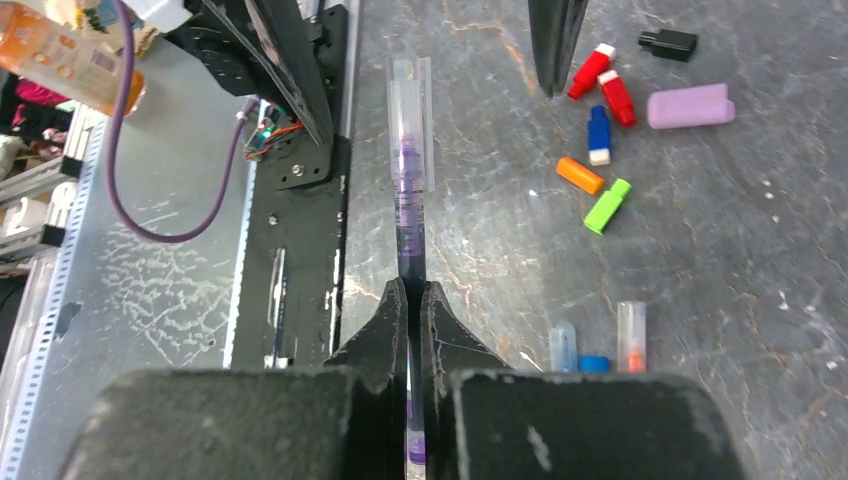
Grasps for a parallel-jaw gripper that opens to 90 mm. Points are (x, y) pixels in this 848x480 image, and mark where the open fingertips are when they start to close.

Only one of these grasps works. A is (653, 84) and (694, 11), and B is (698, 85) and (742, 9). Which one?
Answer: A

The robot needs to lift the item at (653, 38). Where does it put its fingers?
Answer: [[652, 69], [680, 23]]

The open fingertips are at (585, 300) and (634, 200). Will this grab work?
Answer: No

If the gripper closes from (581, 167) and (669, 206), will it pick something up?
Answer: No

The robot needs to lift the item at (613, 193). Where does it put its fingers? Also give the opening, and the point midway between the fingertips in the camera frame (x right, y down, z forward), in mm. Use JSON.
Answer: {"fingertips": [[588, 250], [627, 167]], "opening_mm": 58, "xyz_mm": [117, -21, 271]}

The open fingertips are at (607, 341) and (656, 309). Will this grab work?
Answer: No

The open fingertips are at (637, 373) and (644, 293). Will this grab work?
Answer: Yes

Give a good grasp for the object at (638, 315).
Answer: [[621, 291], [639, 373]]

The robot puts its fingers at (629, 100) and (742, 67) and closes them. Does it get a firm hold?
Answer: No

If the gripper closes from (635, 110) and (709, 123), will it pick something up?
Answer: No

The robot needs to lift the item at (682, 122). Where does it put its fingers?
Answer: [[688, 149], [689, 83]]

